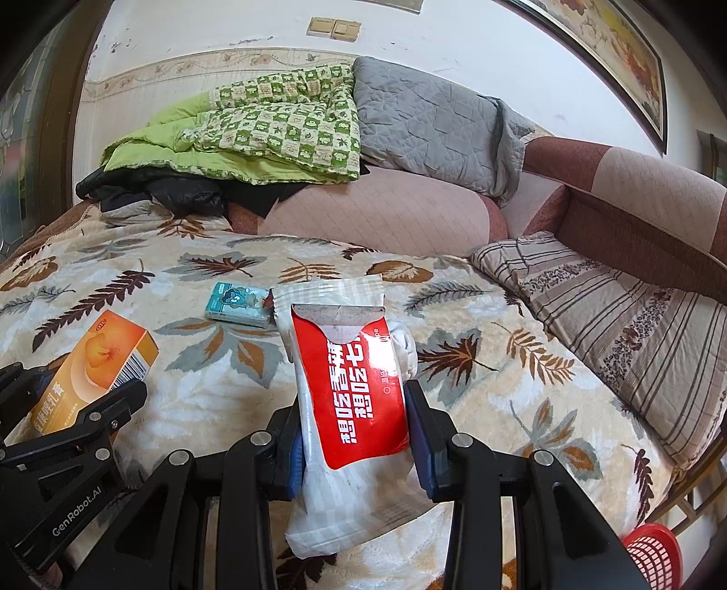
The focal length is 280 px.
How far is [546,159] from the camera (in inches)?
27.41

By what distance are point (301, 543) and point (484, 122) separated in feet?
3.334

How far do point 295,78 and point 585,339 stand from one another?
3.257 ft

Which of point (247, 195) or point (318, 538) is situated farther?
point (247, 195)

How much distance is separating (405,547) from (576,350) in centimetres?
46.9

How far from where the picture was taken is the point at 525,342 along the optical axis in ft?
1.287

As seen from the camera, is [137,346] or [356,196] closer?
[137,346]

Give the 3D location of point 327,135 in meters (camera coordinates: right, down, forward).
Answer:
(-0.074, -0.420, 0.558)

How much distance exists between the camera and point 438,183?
2.388ft

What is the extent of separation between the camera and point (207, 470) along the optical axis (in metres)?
0.063

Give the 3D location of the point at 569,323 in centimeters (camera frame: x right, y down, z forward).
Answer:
(41.5, 1.9, 43.6)

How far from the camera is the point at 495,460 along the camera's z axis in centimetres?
6.3

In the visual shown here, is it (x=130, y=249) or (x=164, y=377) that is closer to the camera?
(x=164, y=377)

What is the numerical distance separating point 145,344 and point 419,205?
2.239 ft

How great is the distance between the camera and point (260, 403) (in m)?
0.218

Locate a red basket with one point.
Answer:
(654,558)

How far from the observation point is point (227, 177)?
1.763ft

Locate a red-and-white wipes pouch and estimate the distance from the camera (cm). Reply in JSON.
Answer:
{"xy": [350, 400], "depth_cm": 9.4}

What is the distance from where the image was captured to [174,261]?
39.2 cm
